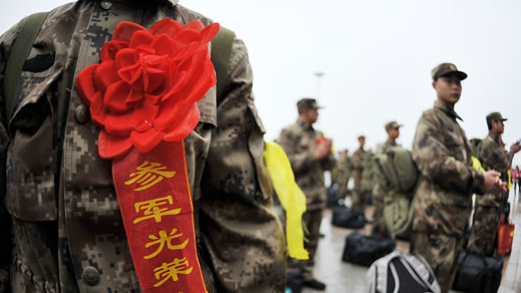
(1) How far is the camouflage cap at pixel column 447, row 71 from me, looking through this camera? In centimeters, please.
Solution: 314.3 centimeters.
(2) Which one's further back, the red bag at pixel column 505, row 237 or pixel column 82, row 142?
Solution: The red bag at pixel column 505, row 237.
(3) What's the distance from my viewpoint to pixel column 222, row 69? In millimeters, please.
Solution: 1989 millimeters.
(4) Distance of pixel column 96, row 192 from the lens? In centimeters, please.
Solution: 169.9 centimeters.
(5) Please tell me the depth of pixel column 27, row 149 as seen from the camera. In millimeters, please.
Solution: 1715 millimeters.
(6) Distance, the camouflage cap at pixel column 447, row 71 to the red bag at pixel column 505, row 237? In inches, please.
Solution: 52.7 inches.
